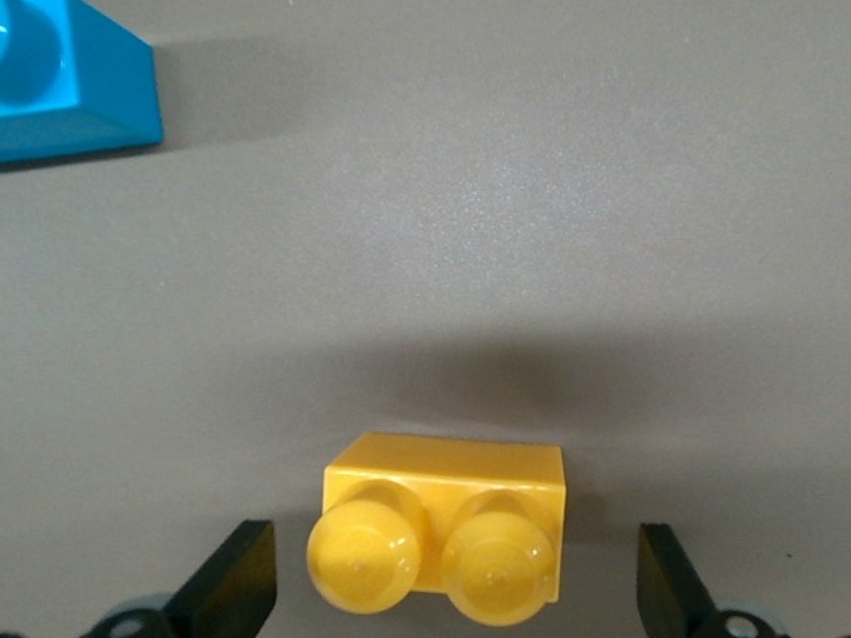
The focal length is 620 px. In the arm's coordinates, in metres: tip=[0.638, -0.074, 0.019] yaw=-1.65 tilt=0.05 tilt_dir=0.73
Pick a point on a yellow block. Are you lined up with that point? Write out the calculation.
Yellow block: pixel (442, 525)
Going straight down, the gripper lands at: (459, 536)
Gap right in the picture: about -0.004 m
Gap up in the picture: about 0.001 m
Picture right, in the arm's axes = (cos(yaw), sin(yaw)) = (cos(-1.65), sin(-1.65)) = (-0.079, -0.997)
Picture up, in the arm's axes = (-sin(yaw), cos(yaw)) = (0.997, -0.079)
Move = gap right * picture right + gap up * picture up = -0.004 * (-0.079, -0.997) + 0.001 * (0.997, -0.079) = (0.001, 0.004) m
New position = tip + move = (0.638, -0.074) + (0.001, 0.004) = (0.639, -0.070) m
Distance to move = sqrt(0.001^2 + 0.004^2) = 0.004 m
Lined up (within 0.02 m)? 0.004 < 0.02, so yes
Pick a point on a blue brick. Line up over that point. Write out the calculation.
Blue brick: pixel (64, 72)
Going straight down, the gripper lands at: (459, 536)
Gap right in the picture: about -0.096 m
Gap up in the picture: about 0.123 m
Picture right, in the arm's axes = (cos(yaw), sin(yaw)) = (cos(-1.65), sin(-1.65)) = (-0.079, -0.997)
Picture up, in the arm's axes = (-sin(yaw), cos(yaw)) = (0.997, -0.079)
Move = gap right * picture right + gap up * picture up = -0.096 * (-0.079, -0.997) + 0.123 * (0.997, -0.079) = (0.130, 0.086) m
New position = tip + move = (0.638, -0.074) + (0.130, 0.086) = (0.768, 0.012) m
Distance to move = sqrt(0.130^2 + 0.086^2) = 0.156 m
Already lined up (within 0.02 m)? 0.156 >= 0.02, so no
